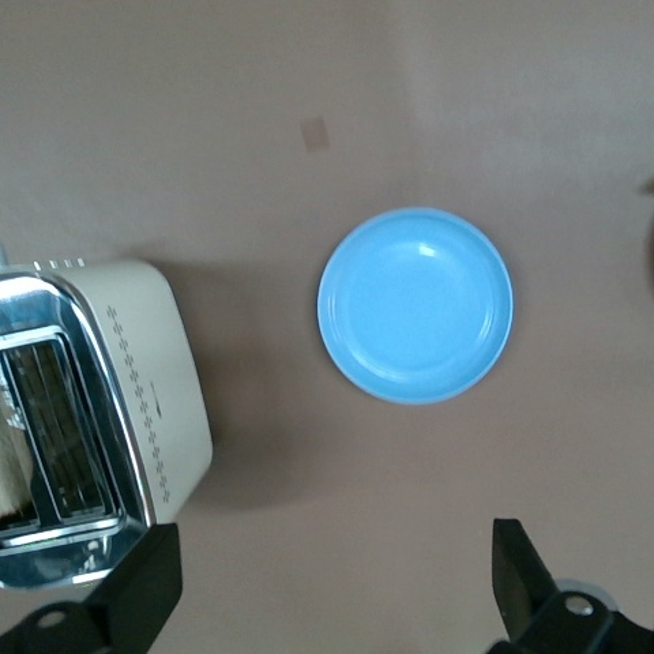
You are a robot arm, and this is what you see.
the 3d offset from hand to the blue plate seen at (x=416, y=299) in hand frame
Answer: right: 54 mm; up: 63 mm; forward: 393 mm
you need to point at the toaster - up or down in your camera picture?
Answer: up
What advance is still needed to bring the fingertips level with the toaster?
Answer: 220 mm
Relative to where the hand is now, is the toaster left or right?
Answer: left
